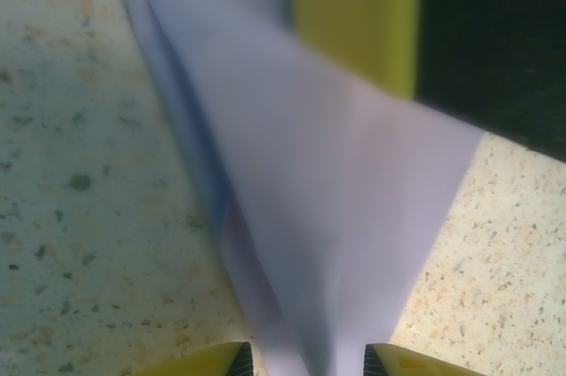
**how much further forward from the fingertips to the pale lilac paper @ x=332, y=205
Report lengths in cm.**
Approximately 2.7 cm

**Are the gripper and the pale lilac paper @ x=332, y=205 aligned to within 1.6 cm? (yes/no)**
No

